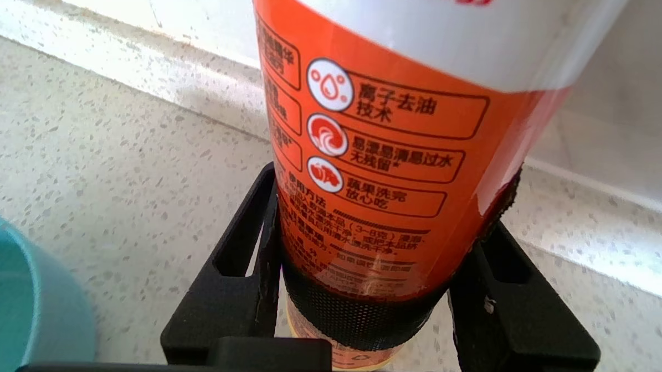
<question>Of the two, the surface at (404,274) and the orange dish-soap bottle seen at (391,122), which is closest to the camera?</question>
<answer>orange dish-soap bottle seen at (391,122)</answer>
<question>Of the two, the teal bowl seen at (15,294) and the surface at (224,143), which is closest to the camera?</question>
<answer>teal bowl seen at (15,294)</answer>
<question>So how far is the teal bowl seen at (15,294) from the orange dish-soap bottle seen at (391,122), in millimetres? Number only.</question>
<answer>207</answer>
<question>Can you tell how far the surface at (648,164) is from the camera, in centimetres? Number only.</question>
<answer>14.7</answer>
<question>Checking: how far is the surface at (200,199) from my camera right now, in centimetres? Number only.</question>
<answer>20.6</answer>
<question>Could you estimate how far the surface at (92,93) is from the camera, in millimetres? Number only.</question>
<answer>246</answer>
